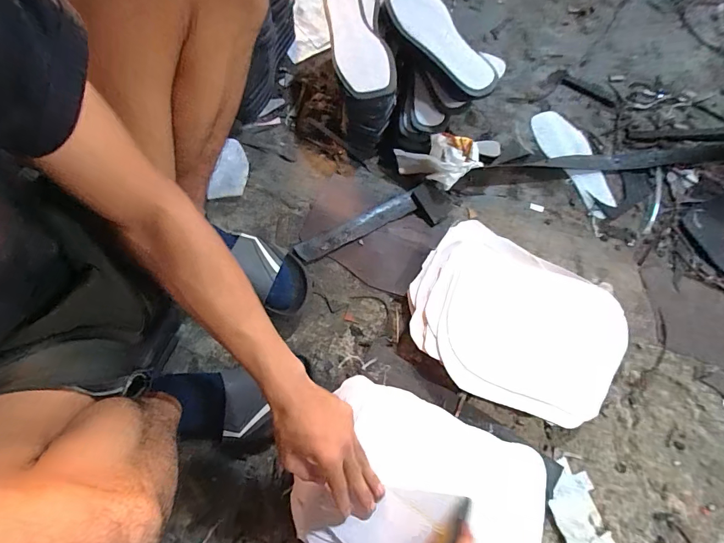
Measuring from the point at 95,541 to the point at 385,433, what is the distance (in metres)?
0.360

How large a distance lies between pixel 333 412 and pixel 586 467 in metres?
0.414

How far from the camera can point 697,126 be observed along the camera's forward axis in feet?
2.484

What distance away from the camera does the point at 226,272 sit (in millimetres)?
366

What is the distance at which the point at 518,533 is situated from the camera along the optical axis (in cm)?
44.7

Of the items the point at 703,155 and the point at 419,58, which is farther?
the point at 703,155

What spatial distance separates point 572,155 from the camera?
2.465ft

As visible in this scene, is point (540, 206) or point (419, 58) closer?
point (419, 58)

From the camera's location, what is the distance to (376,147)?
0.741 m

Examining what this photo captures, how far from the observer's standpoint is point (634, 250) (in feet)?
2.290

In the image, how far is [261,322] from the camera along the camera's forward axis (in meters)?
0.395

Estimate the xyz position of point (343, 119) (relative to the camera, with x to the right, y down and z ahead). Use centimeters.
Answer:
(-3.5, -28.2, 70.2)

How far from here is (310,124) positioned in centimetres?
74.8

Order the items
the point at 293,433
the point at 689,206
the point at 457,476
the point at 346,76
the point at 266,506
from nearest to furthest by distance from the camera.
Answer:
the point at 293,433 → the point at 457,476 → the point at 266,506 → the point at 346,76 → the point at 689,206

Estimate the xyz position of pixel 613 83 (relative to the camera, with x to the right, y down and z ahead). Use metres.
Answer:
(0.516, -0.386, 0.788)

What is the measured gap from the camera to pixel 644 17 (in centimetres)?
82.6

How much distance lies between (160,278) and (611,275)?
68.8 centimetres

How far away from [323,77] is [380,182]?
0.284m

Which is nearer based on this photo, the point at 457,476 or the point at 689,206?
the point at 457,476

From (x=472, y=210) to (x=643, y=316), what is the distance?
324 millimetres

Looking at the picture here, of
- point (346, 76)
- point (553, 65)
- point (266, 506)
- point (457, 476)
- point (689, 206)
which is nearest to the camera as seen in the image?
point (457, 476)

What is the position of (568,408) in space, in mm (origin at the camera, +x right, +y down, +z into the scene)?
(293, 195, 547)

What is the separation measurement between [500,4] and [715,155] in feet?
1.755
